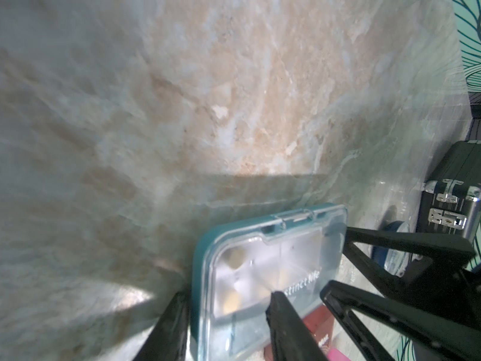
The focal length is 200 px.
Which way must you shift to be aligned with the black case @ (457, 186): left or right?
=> right
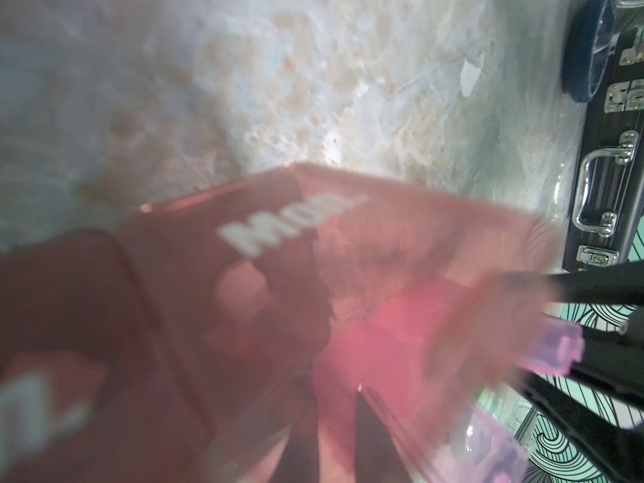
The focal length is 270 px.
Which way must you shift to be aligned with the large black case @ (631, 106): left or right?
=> right
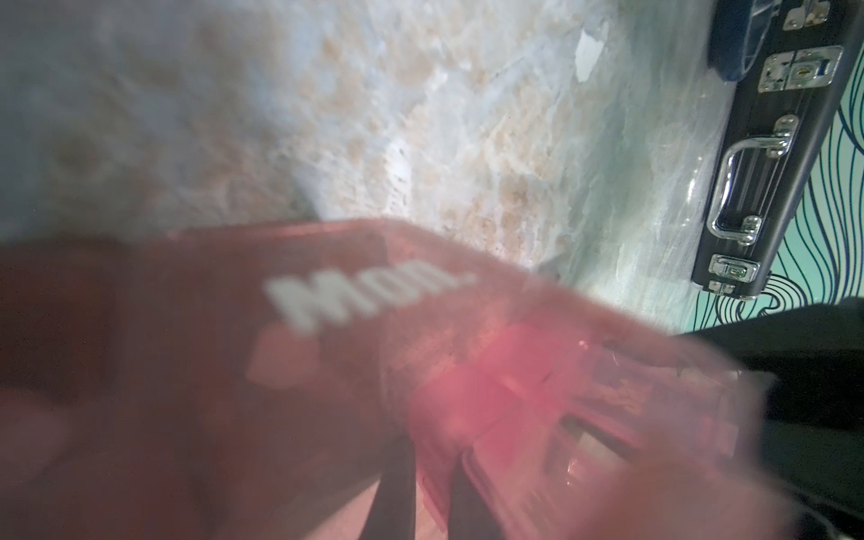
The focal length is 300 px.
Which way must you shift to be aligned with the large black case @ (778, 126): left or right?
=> right
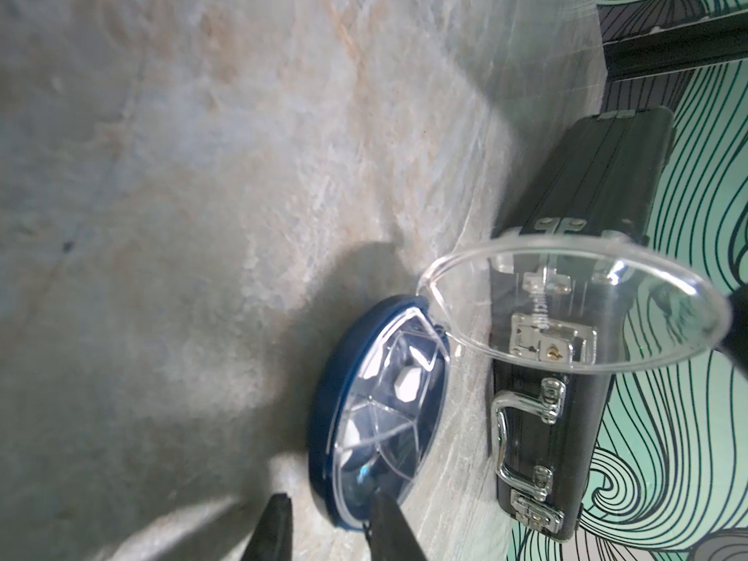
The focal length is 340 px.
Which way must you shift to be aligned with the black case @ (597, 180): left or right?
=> right
